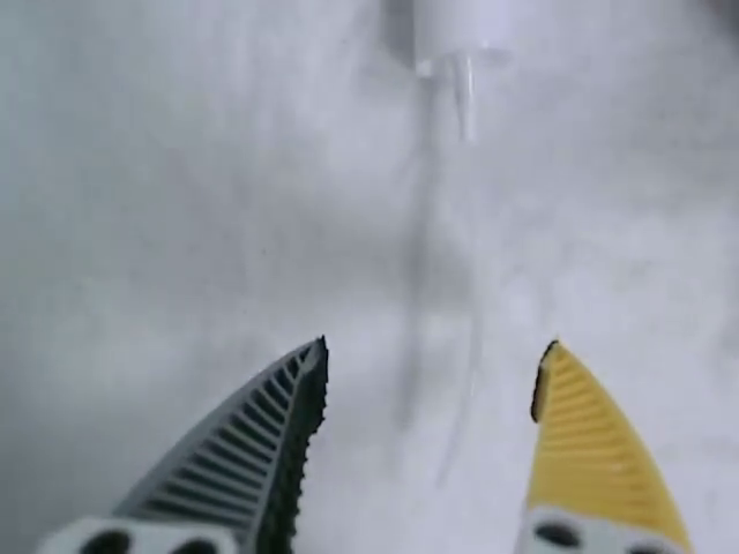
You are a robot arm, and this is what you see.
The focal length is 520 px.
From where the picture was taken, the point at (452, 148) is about 14cm away.
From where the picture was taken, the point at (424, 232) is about 14cm away.
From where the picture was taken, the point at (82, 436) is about 15cm away.
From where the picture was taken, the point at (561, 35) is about 13cm away.
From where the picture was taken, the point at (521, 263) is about 14cm away.
